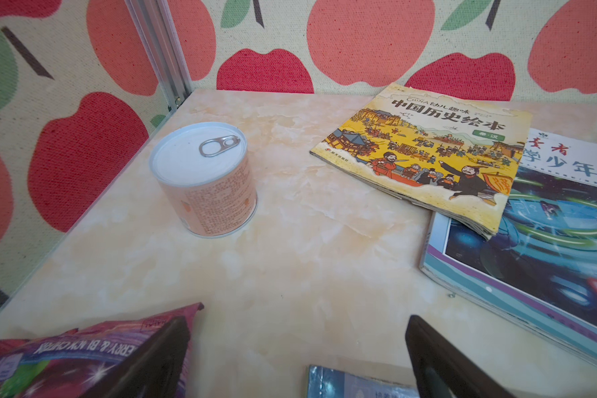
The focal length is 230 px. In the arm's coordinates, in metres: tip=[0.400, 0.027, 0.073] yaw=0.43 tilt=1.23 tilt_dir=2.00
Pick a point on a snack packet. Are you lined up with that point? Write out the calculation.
Snack packet: at (66, 363)
Where the gripper would land if lowered straight down: (297, 357)
Gap right in the image ≈ -0.120 m
Gap up in the image ≈ -0.007 m
Image right, in the arm's axes = (cos(yaw), sin(yaw)) = (cos(0.43), sin(0.43)) = (0.909, 0.417)
Image up, in the arm's axes = (-sin(yaw), cos(yaw)) = (-0.417, 0.909)
Move = gap right · image right + gap up · image up = -0.120 · (0.909, 0.417) + (-0.007) · (-0.417, 0.909) = (-0.106, -0.056) m
Goal = tip + move = (0.400, 0.027) + (-0.106, -0.056) = (0.294, -0.029) m
Length of the move = √((-0.106)² + (-0.056)²) = 0.120 m
Lined up (within 0.02 m)? 0.120 ≥ 0.02, so no
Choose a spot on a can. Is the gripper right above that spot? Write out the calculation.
Can: at (205, 178)
Where the gripper would land if lowered straight down: (297, 357)
Gap right in the image ≈ -0.064 m
Gap up in the image ≈ 0.089 m
Image right, in the arm's axes = (cos(yaw), sin(yaw)) = (cos(0.43), sin(0.43)) = (0.909, 0.417)
Image up, in the arm's axes = (-sin(yaw), cos(yaw)) = (-0.417, 0.909)
Move = gap right · image right + gap up · image up = -0.064 · (0.909, 0.417) + 0.089 · (-0.417, 0.909) = (-0.095, 0.054) m
Goal = tip + move = (0.400, 0.027) + (-0.095, 0.054) = (0.305, 0.081) m
Length of the move = √((-0.095)² + 0.054²) = 0.109 m
Lined up (within 0.02 m)? 0.109 ≥ 0.02, so no
